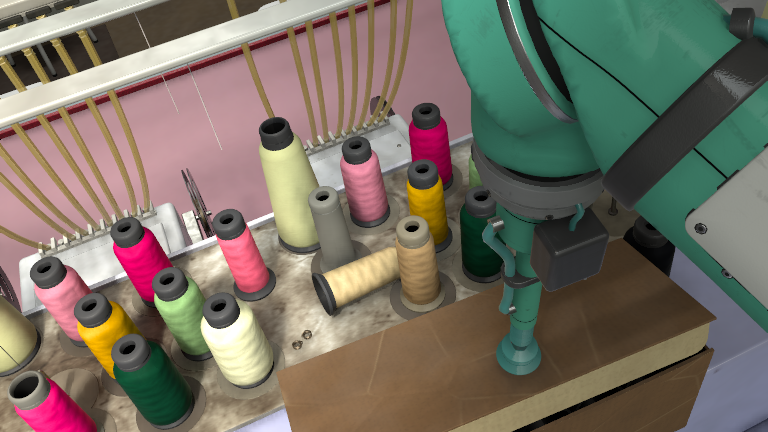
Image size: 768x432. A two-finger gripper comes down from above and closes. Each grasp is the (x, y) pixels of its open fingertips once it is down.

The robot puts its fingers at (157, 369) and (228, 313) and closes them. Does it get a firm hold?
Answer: No

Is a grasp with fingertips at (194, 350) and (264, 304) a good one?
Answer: Yes

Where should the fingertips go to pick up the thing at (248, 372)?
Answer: [[195, 347], [265, 310]]

